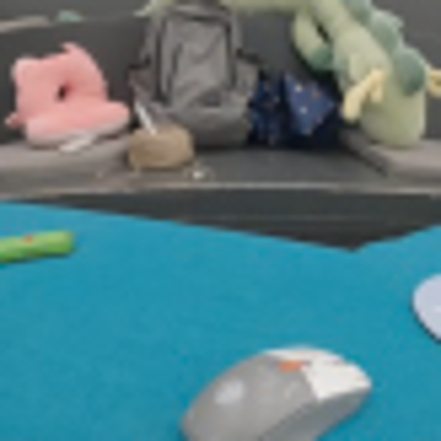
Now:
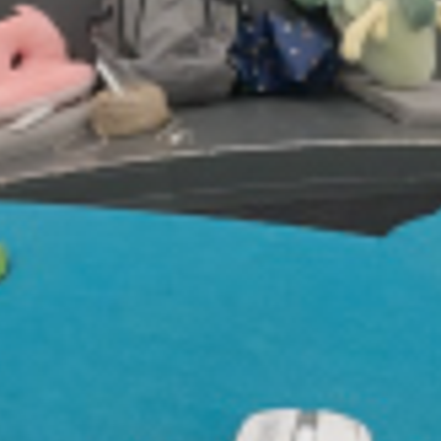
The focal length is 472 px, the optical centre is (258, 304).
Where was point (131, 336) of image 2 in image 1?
[170, 289]
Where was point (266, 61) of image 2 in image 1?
[278, 116]
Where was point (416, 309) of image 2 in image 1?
[366, 288]
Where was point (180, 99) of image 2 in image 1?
[203, 143]
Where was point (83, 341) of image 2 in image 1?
[136, 290]
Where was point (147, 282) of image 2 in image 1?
[180, 262]
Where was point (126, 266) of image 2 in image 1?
[164, 253]
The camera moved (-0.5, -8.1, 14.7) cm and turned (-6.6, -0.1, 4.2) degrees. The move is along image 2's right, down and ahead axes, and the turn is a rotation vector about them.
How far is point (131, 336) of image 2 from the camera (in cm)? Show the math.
In image 1: (170, 289)
Lens distortion: small
Without the rotation = (170, 289) rotated by (6.6, 0.1, -4.2) degrees = (167, 241)
Disparity in y = 241 - 336 = -95 px
Pixels from centre = 241 - 304 = -63 px
Depth = (focal length * move down - pixels from centre * move ahead) / disparity = (472 * (-8.1) - (-63) * 14.7) / (-95) = (-3823.2 - (-926.1)) / (-95) = -2897.1 / (-95) = 30.5 cm
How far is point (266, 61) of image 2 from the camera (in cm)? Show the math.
In image 1: (278, 116)
Lens distortion: too large to triangulate
Depth: about 99.9 cm
